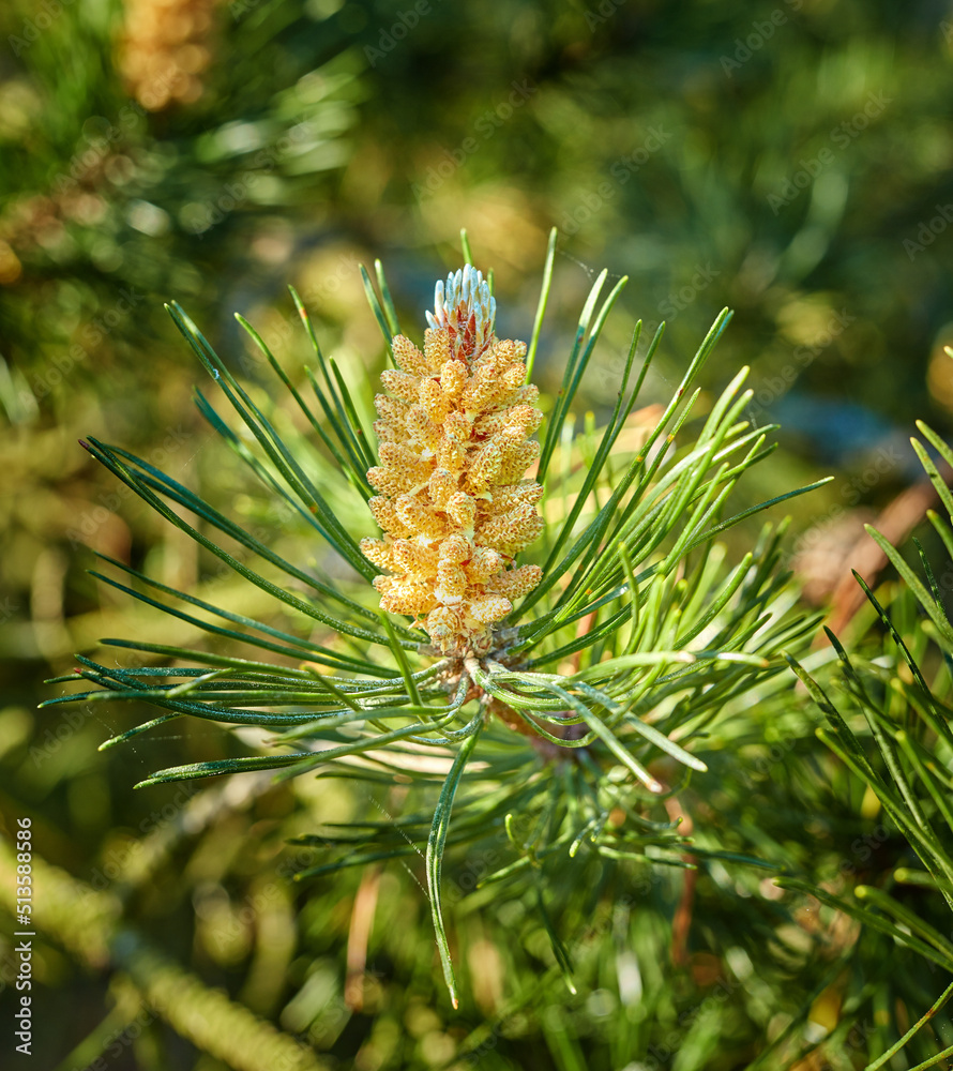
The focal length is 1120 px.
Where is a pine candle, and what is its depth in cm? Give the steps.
Pixel: (457, 473)
Endpoints: (451, 653), (467, 265)
Size in the image = √((467 - 451)² + (653 - 265)²) = 388 px
Actual size ≈ 5.3 cm
Distance = focal length × actual size / size in the image = 1120 × 5.3 / 388 = 15.3 cm
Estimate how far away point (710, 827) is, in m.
0.192
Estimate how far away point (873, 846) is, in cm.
18.5
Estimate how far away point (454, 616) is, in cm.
15.3
